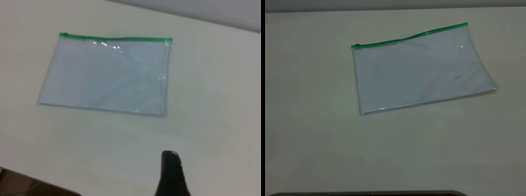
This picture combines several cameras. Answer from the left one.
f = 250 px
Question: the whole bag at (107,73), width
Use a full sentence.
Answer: In reality, the whole bag at (107,73) is 317 millimeters wide.

